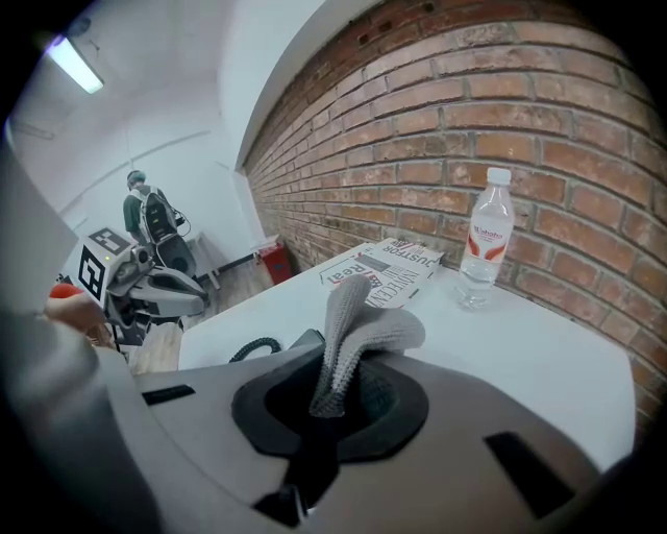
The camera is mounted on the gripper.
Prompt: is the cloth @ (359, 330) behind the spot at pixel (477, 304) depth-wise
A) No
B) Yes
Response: A)

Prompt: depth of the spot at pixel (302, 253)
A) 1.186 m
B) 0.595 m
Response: A)

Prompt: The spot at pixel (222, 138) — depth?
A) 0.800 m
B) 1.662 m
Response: B)

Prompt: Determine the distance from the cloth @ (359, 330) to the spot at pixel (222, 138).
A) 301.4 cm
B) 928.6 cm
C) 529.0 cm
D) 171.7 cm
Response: A)

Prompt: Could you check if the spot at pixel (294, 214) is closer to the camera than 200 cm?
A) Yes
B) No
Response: A)

